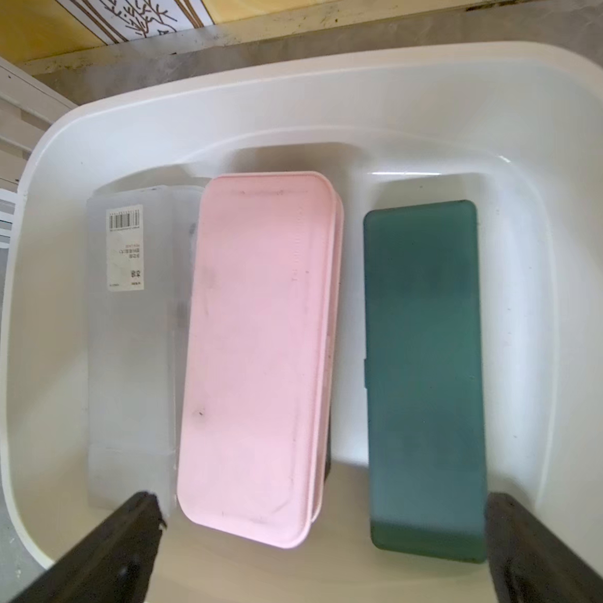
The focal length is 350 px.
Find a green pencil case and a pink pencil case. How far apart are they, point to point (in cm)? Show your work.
Green pencil case: pixel (420, 242), depth ≈ 21.6 cm
Pink pencil case: pixel (264, 299), depth ≈ 21.1 cm
Gap across the image ≈ 10.0 cm
Depth gap = 21.6 - 21.1 = 0.5 cm
Distance = √(gap across the image² + depth gap²) = √(10.0² + 0.5²) = 10.0 cm
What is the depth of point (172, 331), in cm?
24.5
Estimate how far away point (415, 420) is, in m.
0.21
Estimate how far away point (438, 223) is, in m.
0.21
